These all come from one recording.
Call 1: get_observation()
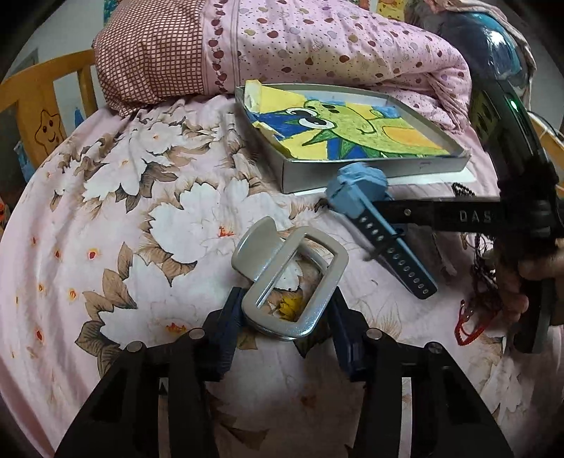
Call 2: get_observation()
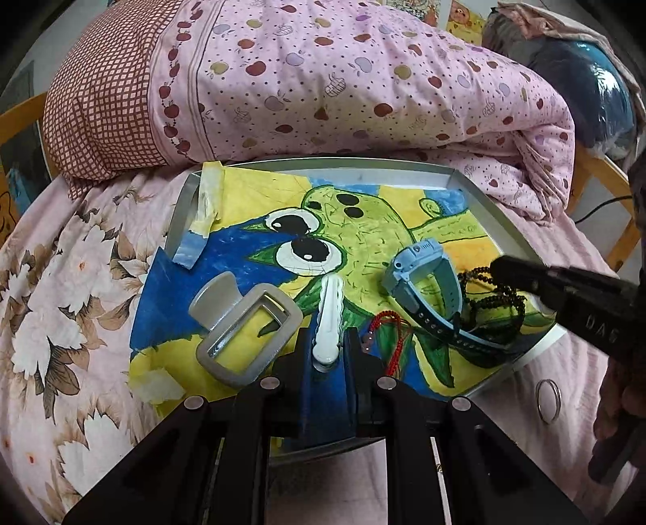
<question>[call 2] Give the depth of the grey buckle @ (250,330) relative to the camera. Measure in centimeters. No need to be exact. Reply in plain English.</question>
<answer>The z-distance from the camera to the grey buckle @ (250,330) is 16 centimetres.</answer>
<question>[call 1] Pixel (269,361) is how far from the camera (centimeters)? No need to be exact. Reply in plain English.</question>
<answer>The estimated depth of pixel (269,361) from the camera is 10 centimetres.</answer>
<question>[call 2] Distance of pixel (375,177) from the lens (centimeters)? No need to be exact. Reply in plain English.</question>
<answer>Relative to the camera, pixel (375,177) sits at a depth of 29 centimetres.</answer>
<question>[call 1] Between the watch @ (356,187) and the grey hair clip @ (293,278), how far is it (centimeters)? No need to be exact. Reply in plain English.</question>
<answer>The actual distance between the grey hair clip @ (293,278) and the watch @ (356,187) is close to 8 centimetres.</answer>
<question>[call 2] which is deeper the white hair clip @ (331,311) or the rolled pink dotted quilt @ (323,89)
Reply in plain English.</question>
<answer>Between the white hair clip @ (331,311) and the rolled pink dotted quilt @ (323,89), the object deeper in the scene is the rolled pink dotted quilt.</answer>
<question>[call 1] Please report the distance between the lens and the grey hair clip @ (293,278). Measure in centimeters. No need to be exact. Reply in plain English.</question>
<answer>The distance from the camera to the grey hair clip @ (293,278) is 13 centimetres.</answer>
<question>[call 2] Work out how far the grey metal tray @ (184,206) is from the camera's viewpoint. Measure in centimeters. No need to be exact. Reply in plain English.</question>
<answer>The distance from the camera to the grey metal tray @ (184,206) comes out to 19 centimetres.</answer>
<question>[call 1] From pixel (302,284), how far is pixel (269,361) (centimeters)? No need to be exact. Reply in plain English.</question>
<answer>The real-world distance between pixel (302,284) and pixel (269,361) is approximately 5 centimetres.</answer>
